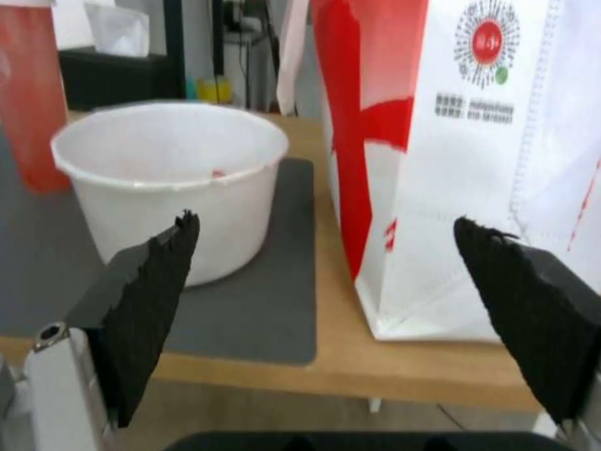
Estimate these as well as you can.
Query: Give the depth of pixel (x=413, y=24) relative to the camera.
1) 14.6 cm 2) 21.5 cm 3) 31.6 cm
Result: 2
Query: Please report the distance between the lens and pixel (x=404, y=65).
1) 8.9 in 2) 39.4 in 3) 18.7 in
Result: 1
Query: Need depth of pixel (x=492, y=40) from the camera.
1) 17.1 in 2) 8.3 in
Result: 2
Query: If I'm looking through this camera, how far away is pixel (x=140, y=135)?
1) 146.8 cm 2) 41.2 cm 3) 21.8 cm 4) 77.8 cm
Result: 2
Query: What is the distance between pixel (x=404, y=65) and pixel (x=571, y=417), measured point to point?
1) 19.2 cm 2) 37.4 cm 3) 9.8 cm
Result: 1
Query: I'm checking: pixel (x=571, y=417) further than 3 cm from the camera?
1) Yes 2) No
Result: 1
